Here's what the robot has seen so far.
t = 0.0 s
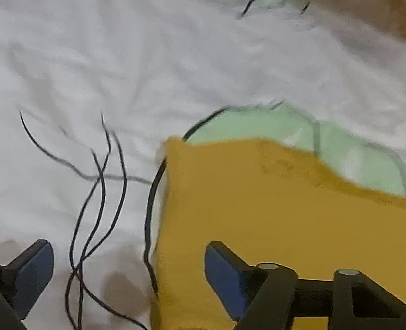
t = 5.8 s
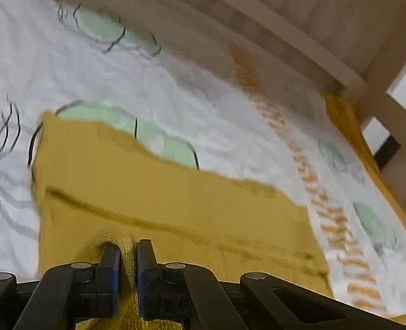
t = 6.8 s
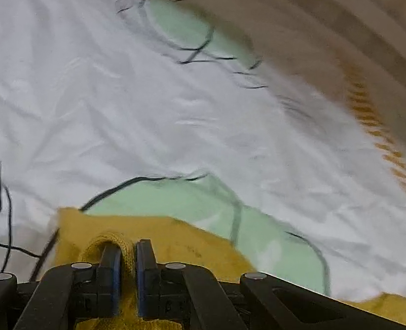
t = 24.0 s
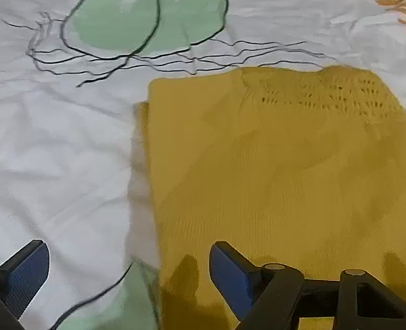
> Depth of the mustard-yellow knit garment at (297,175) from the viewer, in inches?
Approximately 8.3 inches
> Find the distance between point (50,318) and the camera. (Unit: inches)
Approximately 6.8 inches
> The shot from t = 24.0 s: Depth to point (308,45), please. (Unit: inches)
Approximately 14.8 inches
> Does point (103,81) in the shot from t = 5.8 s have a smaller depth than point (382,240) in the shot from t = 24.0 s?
No
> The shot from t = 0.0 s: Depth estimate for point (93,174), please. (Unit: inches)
Approximately 8.8 inches
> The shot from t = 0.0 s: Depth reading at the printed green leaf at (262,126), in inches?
Approximately 11.4 inches
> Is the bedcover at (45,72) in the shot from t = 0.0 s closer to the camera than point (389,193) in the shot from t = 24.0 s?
No
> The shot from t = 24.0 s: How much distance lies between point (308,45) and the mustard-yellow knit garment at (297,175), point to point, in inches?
Approximately 8.6 inches
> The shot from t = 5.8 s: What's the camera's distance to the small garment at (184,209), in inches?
Approximately 16.2 inches
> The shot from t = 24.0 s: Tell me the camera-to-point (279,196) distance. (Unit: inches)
Approximately 8.0 inches
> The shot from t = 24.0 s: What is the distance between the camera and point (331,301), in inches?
Approximately 3.6 inches
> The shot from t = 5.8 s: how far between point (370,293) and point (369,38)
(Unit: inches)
Approximately 44.0 inches
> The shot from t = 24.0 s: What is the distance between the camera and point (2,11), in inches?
Approximately 18.4 inches
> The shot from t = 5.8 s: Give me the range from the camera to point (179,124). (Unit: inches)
Approximately 23.0 inches
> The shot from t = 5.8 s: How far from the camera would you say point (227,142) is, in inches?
Approximately 24.4 inches
